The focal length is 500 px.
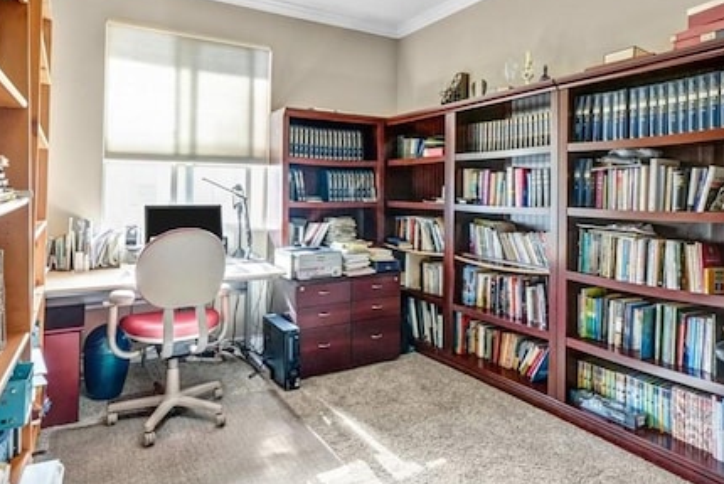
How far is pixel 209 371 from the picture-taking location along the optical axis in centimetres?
332

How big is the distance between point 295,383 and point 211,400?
479 millimetres

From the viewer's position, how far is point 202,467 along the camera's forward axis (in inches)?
87.6

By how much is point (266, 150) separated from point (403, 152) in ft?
3.45

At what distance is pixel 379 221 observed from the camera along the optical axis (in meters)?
3.92

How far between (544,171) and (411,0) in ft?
5.93

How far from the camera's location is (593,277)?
8.16ft

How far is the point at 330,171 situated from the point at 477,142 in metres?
1.14

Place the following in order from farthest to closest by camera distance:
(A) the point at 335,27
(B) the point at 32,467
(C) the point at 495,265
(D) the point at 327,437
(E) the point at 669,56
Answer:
1. (A) the point at 335,27
2. (C) the point at 495,265
3. (D) the point at 327,437
4. (E) the point at 669,56
5. (B) the point at 32,467

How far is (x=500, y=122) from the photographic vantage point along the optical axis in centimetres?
307

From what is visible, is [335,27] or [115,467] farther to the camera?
[335,27]

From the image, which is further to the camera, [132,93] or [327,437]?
[132,93]

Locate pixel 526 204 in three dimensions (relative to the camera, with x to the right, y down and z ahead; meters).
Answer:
(0.98, -0.23, 2.92)

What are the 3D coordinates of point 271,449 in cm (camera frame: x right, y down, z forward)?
(-41, 94, 238)

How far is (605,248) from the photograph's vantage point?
250 cm

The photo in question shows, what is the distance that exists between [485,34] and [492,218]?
51.7 inches

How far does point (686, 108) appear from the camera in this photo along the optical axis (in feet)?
6.91

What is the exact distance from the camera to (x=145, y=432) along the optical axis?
2.40m

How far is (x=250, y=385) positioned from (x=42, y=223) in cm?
150

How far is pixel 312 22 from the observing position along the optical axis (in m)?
3.88

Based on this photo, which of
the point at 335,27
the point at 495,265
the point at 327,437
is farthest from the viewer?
the point at 335,27

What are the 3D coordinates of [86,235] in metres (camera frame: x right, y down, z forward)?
(-1.72, -0.05, 3.15)

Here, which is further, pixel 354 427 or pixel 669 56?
pixel 354 427
